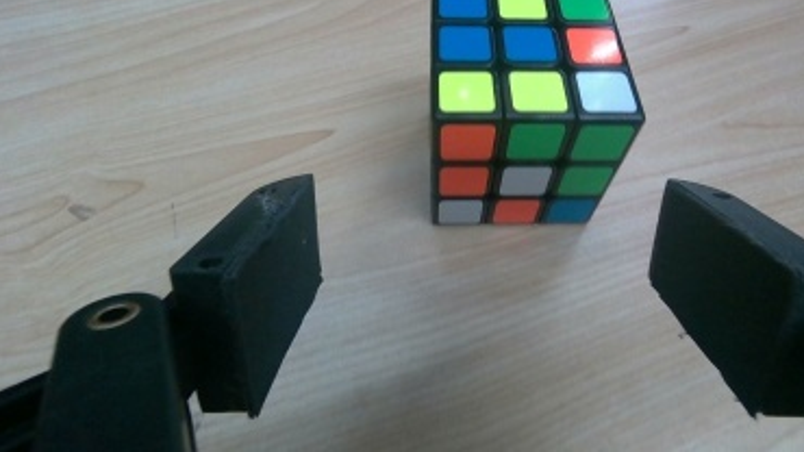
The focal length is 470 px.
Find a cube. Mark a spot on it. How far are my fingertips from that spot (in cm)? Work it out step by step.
Where the fingertips would meet: pixel (483, 223), depth ~ 11.4 cm
Cube: pixel (533, 105), depth ~ 12.3 cm
Ahead = object depth - fingertip depth = 12.3 - 11.4 = 0.9 cm
Right of the fingertips ~ 1.4 cm
Down from the fingertips ~ -3.0 cm
Straight-line distance = sqrt(ahead**2 + right**2 + down**2) = sqrt(0.9**2 + 1.4**2 + (-3.0)**2) = 3.4 cm
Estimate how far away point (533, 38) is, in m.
0.136
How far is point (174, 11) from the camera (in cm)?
22.8
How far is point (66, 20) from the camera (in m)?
0.223
